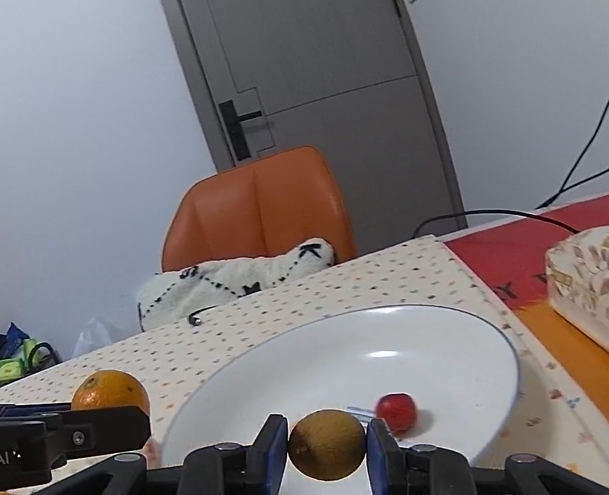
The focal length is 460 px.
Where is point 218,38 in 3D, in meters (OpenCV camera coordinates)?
(-0.338, -0.827, 1.664)

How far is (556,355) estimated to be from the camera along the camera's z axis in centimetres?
27.0

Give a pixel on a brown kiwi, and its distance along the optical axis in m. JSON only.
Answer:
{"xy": [327, 445], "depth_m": 0.117}

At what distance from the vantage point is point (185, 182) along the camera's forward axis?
1792mm

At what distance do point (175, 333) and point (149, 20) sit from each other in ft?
5.129

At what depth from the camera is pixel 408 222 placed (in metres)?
1.873

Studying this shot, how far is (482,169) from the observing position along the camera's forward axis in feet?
4.984

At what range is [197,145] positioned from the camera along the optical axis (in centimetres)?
176.5

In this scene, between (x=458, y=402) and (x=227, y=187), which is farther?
(x=227, y=187)

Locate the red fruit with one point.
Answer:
(396, 410)

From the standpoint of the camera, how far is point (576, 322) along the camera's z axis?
0.923 ft

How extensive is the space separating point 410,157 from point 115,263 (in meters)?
1.286

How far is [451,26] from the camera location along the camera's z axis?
4.414 ft

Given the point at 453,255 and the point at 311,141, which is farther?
the point at 311,141

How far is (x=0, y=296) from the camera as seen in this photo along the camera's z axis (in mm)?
1828

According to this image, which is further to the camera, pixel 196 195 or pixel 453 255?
pixel 196 195

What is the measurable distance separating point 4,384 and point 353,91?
1.911 m

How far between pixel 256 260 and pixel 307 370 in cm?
66.8

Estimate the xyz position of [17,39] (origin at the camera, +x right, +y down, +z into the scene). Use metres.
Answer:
(-1.250, -0.958, 1.591)
